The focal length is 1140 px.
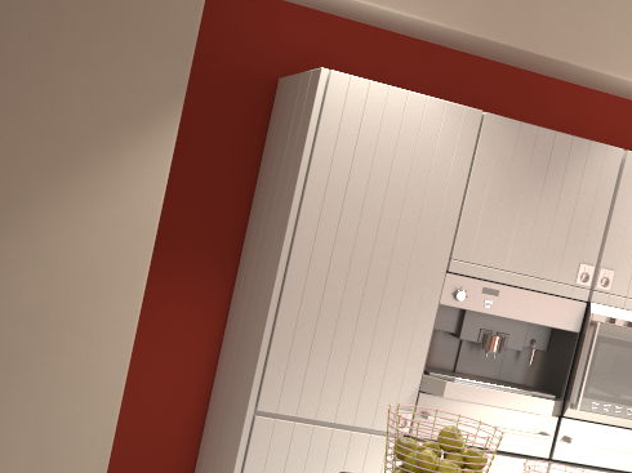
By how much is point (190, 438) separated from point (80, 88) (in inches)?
62.2

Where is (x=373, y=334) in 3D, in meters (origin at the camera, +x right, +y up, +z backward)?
(0.22, -0.37, -4.32)

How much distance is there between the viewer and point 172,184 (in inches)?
190

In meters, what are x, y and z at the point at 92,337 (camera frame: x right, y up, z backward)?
(-0.84, -0.38, -4.36)

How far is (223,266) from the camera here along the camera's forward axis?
4.90 m

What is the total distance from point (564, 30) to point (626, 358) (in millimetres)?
1378

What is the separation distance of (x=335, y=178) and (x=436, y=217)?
1.39 feet

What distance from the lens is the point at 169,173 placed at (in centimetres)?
482

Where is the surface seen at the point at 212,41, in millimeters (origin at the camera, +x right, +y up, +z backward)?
(-425, 798, -4826)

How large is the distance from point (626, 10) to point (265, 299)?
197 centimetres

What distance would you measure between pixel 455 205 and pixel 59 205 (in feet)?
4.85

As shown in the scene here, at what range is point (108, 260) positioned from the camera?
4.36 metres

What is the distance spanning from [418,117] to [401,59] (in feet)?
2.63

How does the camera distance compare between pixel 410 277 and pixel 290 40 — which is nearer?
pixel 410 277

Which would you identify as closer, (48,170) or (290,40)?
(48,170)

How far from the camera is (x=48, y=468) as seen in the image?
4.36m

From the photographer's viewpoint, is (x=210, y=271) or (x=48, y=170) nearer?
(x=48, y=170)

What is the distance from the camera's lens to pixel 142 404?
4.86m

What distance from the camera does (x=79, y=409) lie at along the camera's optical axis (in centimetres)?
437

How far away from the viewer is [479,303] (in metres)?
4.42

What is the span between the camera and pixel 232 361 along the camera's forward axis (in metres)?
4.63
